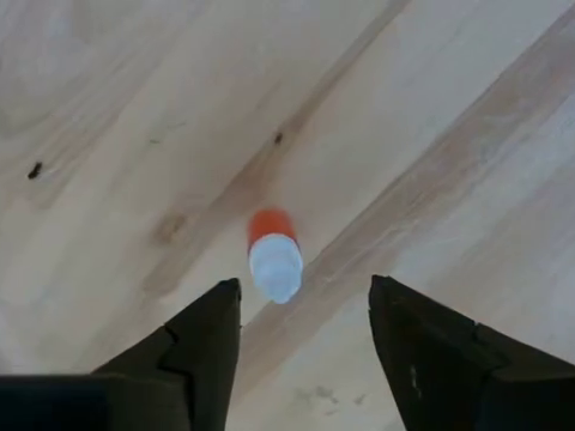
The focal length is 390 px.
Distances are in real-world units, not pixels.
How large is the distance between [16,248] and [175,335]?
0.127 meters

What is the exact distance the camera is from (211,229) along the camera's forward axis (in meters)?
0.160

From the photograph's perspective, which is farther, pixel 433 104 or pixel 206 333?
pixel 433 104

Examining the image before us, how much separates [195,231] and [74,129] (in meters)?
0.060

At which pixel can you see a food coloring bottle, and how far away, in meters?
(272, 259), 0.136 meters

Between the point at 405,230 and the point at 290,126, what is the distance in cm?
6.7

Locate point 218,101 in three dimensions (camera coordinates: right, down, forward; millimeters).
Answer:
(-26, -43, 144)

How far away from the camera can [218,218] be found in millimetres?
159

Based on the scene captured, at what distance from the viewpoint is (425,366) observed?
77 mm

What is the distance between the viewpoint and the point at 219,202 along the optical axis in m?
0.157

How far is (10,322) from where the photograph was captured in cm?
16.6

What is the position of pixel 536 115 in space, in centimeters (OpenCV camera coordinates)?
(9.8, -4.0, 15.8)

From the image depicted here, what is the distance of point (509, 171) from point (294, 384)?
0.451 ft

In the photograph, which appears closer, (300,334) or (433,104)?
(433,104)

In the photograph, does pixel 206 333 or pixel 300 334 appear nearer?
pixel 206 333

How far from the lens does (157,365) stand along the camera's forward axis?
59 mm

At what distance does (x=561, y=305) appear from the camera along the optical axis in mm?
190

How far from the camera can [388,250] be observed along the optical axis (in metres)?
0.171
